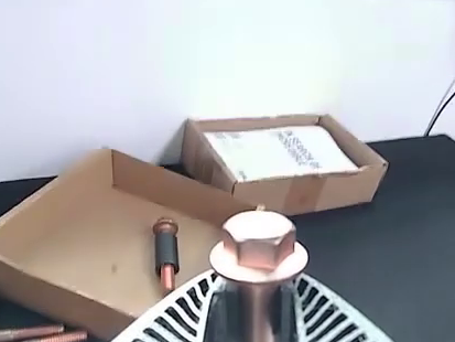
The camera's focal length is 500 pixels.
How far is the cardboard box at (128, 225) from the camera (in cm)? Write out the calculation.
Real span ≈ 17.7 cm
Edges: (20, 303), (191, 180)
Apparent span = √((191 - 20)² + (303 - 180)²) = 211 px
Distance = focal length × real span / apparent span = 500 × 17.7 / 211 = 41.9 cm
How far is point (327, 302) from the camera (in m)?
0.11
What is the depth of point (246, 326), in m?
0.12
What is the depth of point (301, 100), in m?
0.61
